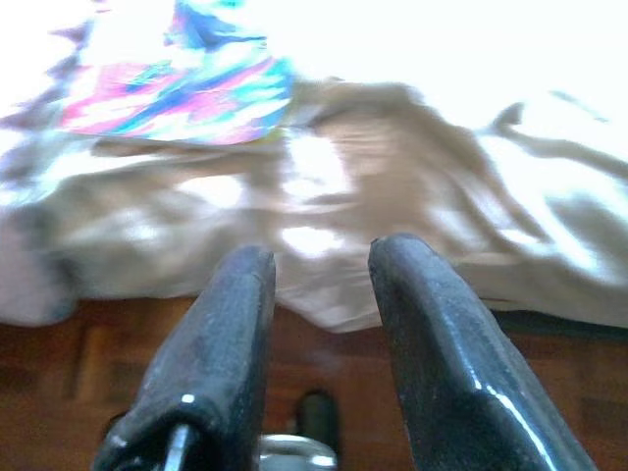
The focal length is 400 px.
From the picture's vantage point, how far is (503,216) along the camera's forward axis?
279 mm

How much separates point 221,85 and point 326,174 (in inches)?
3.77

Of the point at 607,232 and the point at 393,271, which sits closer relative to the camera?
the point at 393,271

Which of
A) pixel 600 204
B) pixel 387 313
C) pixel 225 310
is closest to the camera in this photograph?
pixel 225 310

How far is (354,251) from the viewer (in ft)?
0.995

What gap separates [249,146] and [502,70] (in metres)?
0.181

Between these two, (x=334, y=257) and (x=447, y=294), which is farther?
(x=334, y=257)

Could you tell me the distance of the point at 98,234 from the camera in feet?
1.026

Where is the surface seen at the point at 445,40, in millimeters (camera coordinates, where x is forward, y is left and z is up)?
(267, -91, 133)

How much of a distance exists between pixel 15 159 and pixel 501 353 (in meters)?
0.332

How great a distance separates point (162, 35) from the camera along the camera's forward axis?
0.939ft

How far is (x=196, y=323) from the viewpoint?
63 millimetres

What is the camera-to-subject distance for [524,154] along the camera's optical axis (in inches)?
10.44

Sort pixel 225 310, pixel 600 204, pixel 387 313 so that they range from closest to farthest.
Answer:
pixel 225 310 → pixel 387 313 → pixel 600 204

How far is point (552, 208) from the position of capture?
27.2cm

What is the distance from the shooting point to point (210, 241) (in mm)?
308

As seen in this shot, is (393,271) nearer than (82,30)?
Yes

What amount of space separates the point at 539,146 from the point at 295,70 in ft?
0.570

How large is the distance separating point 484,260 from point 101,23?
0.340m

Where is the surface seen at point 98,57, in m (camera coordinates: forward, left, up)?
(0.290, 0.160, 0.132)

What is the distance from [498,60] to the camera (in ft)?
0.873

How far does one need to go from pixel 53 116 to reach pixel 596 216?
1.297ft

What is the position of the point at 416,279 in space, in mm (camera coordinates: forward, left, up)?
(72, -19, -8)
